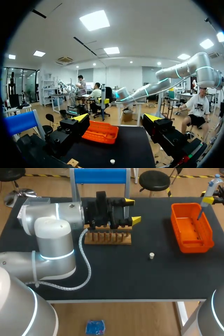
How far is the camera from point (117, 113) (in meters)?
2.89

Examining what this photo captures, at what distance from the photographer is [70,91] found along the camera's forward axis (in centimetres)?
251.8

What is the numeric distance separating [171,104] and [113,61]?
4.14m

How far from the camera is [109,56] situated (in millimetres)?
3650

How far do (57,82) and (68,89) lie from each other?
8.440 feet

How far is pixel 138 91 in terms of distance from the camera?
0.61m

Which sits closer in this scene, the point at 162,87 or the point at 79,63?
the point at 162,87

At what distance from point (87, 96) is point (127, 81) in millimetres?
3434

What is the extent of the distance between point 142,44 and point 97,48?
1.80m

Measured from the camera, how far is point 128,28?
1502mm

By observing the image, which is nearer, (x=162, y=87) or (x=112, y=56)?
(x=162, y=87)

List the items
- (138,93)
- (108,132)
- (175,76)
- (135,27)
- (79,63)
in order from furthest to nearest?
(79,63), (135,27), (138,93), (108,132), (175,76)

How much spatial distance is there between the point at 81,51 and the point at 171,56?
4.39 m

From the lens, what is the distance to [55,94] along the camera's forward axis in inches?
95.58

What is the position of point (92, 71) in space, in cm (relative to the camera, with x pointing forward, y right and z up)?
(569.2, -186.9, 130.3)

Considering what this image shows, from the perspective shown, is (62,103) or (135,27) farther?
(62,103)

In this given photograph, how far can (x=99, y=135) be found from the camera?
0.37 meters

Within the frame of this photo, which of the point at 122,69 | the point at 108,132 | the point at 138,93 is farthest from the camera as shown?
the point at 122,69

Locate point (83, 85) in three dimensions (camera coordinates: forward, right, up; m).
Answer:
(2.807, -1.289, 0.074)

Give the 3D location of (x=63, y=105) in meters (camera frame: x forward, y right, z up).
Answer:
(3.325, -2.899, -1.032)

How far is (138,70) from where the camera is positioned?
512.3 centimetres

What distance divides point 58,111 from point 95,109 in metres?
1.84

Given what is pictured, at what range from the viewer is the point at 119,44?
7.978 ft
